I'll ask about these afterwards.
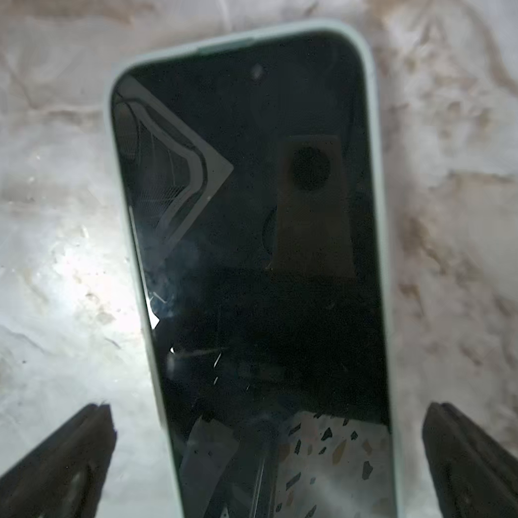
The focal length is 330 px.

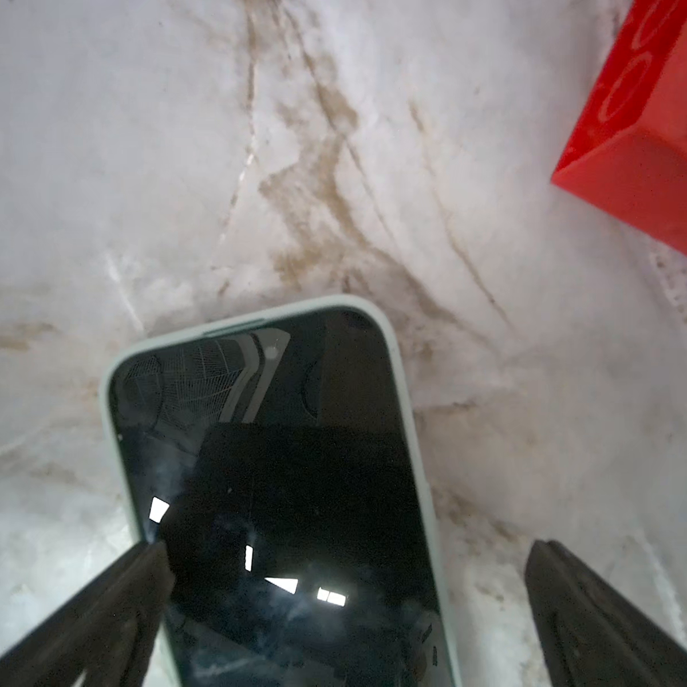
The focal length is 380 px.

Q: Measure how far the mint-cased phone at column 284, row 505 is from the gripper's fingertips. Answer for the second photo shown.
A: Roughly 0.021 meters.
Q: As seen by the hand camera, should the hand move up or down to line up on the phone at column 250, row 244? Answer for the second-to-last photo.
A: Up.
